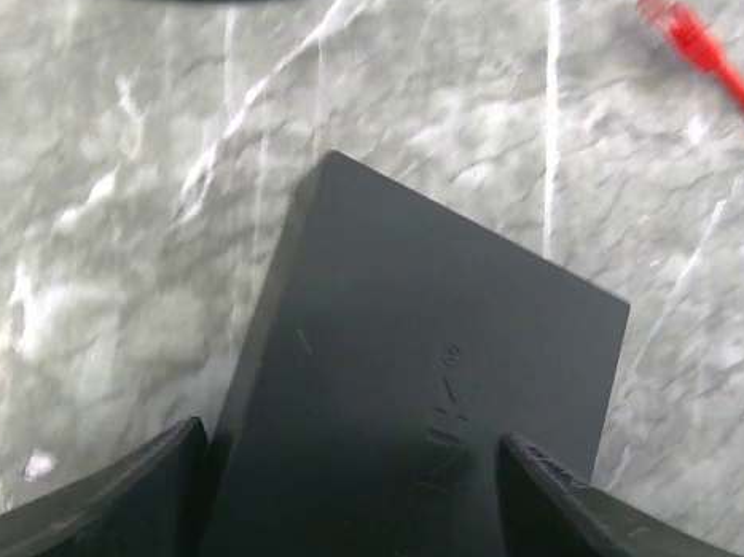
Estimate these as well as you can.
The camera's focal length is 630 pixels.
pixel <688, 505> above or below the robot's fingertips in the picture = below
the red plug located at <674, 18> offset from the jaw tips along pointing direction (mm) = 170
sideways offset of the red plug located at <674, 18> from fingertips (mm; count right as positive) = 114
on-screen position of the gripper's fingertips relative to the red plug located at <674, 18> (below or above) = below
